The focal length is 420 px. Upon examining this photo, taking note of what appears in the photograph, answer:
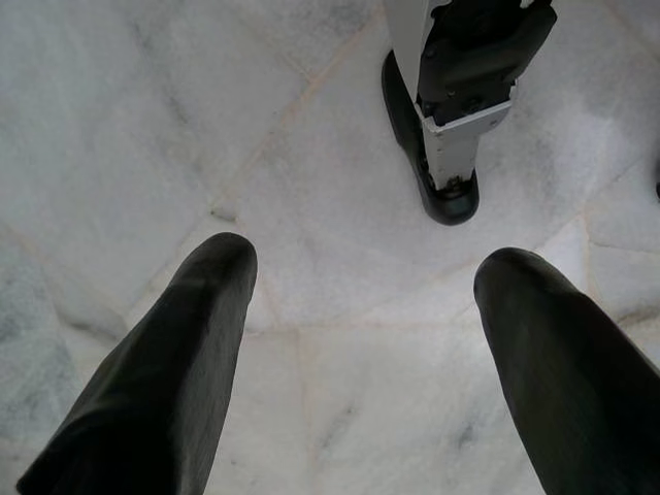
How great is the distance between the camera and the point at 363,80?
0.469m

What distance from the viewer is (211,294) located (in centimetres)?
7.3

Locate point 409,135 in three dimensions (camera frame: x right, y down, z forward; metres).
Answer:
(0.089, -0.125, 0.458)

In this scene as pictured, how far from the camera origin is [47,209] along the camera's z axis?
0.540m

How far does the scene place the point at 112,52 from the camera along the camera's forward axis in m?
0.480

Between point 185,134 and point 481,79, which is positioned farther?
point 185,134

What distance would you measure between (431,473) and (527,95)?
0.507 meters

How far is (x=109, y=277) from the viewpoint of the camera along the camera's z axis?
1.825 ft

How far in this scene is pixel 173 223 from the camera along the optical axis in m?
0.530

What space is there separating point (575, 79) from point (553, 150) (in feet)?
0.254

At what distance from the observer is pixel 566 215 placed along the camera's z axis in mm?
504

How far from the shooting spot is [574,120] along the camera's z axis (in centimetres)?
47.4

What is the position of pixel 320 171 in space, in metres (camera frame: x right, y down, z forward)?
(-0.010, -0.093, 0.500)

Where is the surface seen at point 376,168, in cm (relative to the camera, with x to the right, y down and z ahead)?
(5.7, -9.6, 49.7)

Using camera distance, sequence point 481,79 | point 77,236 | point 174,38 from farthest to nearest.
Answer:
point 77,236 > point 174,38 > point 481,79

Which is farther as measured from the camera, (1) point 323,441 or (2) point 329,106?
(1) point 323,441

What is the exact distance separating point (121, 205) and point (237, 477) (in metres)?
0.414

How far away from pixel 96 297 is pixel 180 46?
33.9 cm

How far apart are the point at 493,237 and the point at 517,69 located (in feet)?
1.049

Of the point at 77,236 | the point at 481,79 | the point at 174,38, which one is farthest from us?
the point at 77,236

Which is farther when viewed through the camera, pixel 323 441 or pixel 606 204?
pixel 323 441

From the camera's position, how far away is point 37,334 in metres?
0.584

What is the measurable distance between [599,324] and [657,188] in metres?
0.544
